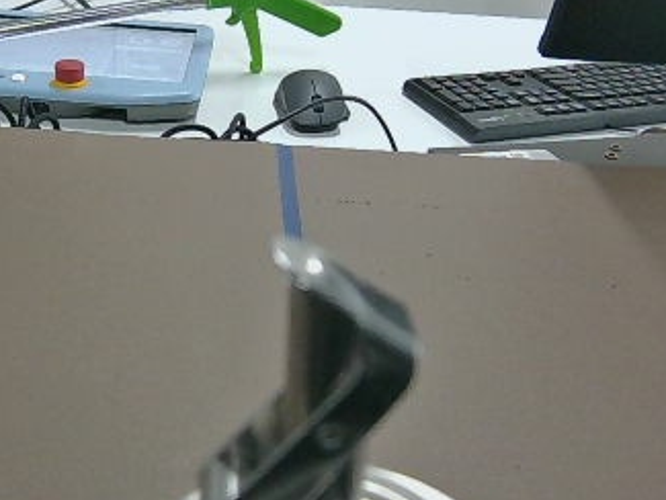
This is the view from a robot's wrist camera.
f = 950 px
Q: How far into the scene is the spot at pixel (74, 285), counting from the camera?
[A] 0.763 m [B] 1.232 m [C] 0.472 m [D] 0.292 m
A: [C] 0.472 m
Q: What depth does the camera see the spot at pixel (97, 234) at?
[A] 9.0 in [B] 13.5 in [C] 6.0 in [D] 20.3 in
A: [D] 20.3 in
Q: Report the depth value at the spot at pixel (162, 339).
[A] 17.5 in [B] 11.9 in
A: [A] 17.5 in
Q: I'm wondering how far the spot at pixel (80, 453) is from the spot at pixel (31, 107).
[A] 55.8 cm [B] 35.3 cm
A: [A] 55.8 cm
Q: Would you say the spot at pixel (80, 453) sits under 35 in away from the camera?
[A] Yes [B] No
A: [A] Yes
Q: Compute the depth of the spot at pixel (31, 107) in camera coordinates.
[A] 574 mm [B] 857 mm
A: [B] 857 mm
